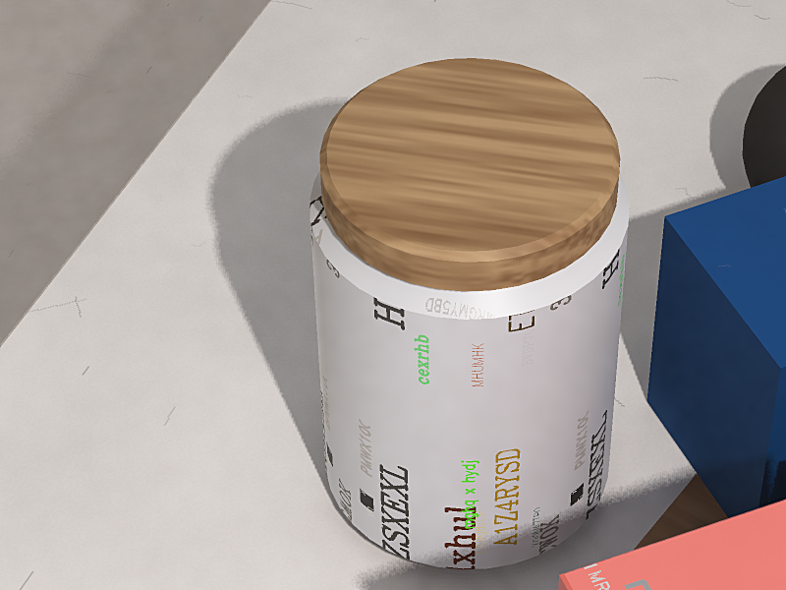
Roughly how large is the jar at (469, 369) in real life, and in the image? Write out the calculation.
Real span ≈ 15.4 cm
Endpoints: (469, 58), (469, 568)
Apparent span = 568 - 58 = 510 px
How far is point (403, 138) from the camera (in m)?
0.617
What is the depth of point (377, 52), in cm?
85.4
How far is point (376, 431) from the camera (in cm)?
64.3
